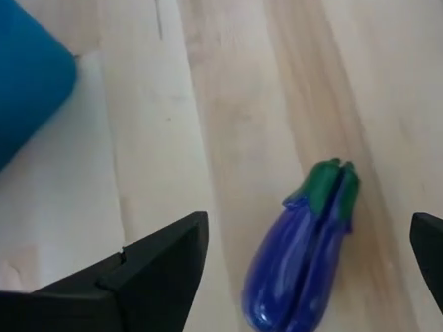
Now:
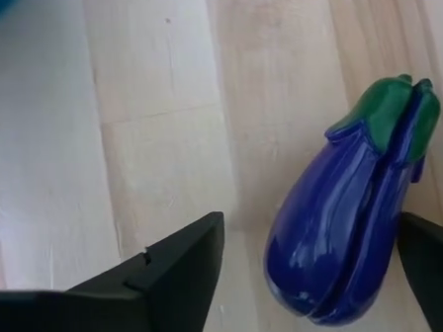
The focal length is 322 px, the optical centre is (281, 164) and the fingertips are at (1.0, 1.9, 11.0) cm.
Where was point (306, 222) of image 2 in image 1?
[270, 266]
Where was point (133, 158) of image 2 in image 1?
[144, 222]
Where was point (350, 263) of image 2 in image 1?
[301, 295]
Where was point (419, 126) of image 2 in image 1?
[344, 197]
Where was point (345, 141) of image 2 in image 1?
[296, 208]
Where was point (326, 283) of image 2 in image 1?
[281, 310]
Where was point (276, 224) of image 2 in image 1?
[250, 269]
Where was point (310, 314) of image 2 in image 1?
out of view
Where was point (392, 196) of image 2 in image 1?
[327, 246]
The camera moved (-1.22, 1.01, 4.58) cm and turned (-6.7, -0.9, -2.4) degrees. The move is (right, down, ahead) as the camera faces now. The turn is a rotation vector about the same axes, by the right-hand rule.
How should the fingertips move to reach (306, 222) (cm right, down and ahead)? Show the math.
In image 1: (270, 266)
Lens distortion: small
Without the rotation = (270, 266) rotated by (6.7, 0.9, 2.4) degrees = (272, 225)
Parallax in x = 272 - 306 = -34 px
Pixels from centre = 272 - 281 = -9 px
Depth = (focal length * move right - pixels from centre * move ahead) / parallax = (322 * (-1.22) - (-9) * 4.58) / (-34) = (-392.84 - (-41.22)) / (-34) = -351.62 / (-34) = 10.3 cm
Right of the camera = (x - centre x) * depth / focal length = (306 - 281) * 10.3 / 322 = 0.8 cm
Down from the camera = (y - centre y) * depth / focal length = (222 - 164) * 10.3 / 322 = 1.9 cm
Offset = (right, down, depth) - fingertips = (0.8, 1.9, 10.3) - (1.0, 1.9, 11.0) = (-0.2, 0.0, -0.7) cm
Between the fingers? yes
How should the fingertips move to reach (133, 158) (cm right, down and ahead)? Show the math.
In image 1: (144, 222)
Lens distortion: small
Without the rotation = (144, 222) rotated by (6.7, 0.9, 2.4) degrees = (150, 178)
Parallax in y = 178 - 158 = 20 px
Pixels from centre = 178 - 164 = 14 px
Depth = (focal length * move down - pixels from centre * move ahead) / parallax = (322 * 1.01 - 14 * 4.58) / 20 = (325.22 - 64.12) / 20 = 261.1 / 20 = 13.1 cm
Right of the camera = (x - centre x) * depth / focal length = (133 - 281) * 13.1 / 322 = -6.0 cm
Down from the camera = (y - centre y) * depth / focal length = (158 - 164) * 13.1 / 322 = -0.2 cm
Offset = (right, down, depth) - fingertips = (-6.0, -0.2, 13.1) - (1.0, 1.9, 11.0) = (-7.0, -2.1, 2.1) cm
Between the fingers? no
